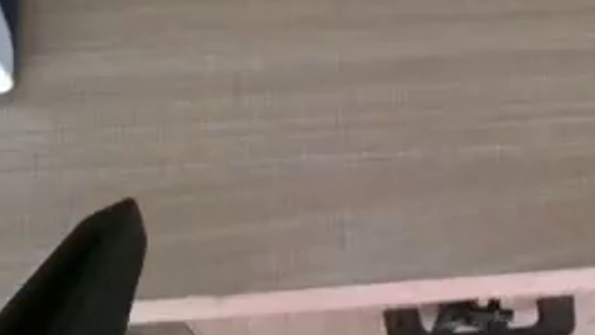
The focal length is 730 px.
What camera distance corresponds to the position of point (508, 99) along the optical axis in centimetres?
37.2

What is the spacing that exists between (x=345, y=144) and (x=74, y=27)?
16.0cm

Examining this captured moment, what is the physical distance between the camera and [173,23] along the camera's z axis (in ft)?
1.343

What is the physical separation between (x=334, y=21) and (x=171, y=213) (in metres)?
0.137

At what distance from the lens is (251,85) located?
0.388m

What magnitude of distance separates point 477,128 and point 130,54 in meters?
0.184

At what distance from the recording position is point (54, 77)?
39.8 cm

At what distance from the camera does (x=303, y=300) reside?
34.5 centimetres

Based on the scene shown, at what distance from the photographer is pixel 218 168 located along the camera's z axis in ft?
1.201

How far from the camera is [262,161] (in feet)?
1.200

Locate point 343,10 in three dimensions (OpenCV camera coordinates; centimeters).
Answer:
(2.6, -8.4, 40.7)

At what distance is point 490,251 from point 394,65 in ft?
0.372

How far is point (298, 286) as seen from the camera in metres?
0.334

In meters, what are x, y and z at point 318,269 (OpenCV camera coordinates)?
(0.010, 0.048, 0.337)

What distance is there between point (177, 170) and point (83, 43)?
0.094 metres

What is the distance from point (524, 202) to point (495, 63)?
8.1cm

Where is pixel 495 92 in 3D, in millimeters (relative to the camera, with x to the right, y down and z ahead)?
(102, -38, 374)

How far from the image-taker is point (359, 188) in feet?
1.164
